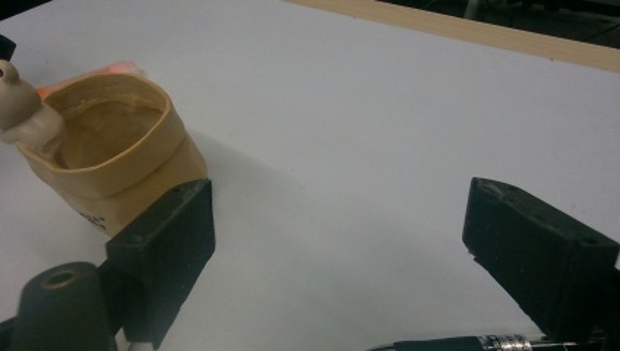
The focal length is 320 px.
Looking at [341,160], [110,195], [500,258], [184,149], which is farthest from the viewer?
[341,160]

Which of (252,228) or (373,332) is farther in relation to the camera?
(252,228)

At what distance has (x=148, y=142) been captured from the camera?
0.467ft

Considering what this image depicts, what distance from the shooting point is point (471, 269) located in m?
0.17

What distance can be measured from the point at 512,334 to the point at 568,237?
0.12m

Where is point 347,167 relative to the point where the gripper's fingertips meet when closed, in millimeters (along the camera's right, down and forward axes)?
(18, -12, 111)

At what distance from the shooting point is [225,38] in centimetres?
35.3

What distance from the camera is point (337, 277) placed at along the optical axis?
17.3 cm

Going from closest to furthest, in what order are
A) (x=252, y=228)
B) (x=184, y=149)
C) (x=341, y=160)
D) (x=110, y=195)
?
(x=110, y=195) < (x=184, y=149) < (x=252, y=228) < (x=341, y=160)

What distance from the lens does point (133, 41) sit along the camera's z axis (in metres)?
0.36

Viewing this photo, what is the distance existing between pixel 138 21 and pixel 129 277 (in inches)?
17.14

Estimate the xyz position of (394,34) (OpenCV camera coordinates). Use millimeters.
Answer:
(90, -149, 335)

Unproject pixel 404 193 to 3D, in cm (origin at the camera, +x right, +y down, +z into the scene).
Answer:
(6.1, 1.2, 20.6)

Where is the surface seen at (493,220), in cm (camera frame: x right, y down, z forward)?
(4.9, 1.2, 8.4)

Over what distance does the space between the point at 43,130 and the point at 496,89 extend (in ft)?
1.02

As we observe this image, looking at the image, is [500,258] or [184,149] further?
[184,149]

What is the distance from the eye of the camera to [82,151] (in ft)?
0.60

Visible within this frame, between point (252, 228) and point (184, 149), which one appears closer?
point (184, 149)

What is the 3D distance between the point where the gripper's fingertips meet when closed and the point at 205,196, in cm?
4.4

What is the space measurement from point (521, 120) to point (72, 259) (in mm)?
323

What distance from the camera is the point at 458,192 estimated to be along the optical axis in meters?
0.20

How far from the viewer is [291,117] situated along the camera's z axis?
261 millimetres

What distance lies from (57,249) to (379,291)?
196mm

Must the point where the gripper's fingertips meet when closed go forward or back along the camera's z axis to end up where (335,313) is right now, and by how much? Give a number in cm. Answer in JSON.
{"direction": "forward", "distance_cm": 4.9}

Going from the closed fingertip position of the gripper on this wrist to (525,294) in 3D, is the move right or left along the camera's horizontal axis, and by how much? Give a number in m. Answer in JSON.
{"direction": "right", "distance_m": 0.043}

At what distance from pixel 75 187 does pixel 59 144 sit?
2.8 cm

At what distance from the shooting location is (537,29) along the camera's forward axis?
153.7 centimetres
